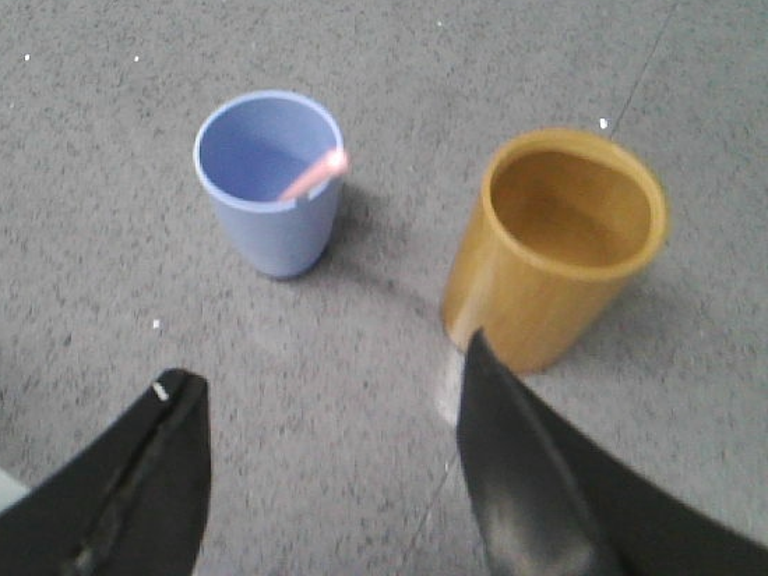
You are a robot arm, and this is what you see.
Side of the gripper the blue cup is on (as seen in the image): left
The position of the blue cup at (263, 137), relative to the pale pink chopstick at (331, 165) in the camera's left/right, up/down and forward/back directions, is 1.4 inches to the left, 1.0 inches up and 4.6 inches forward.
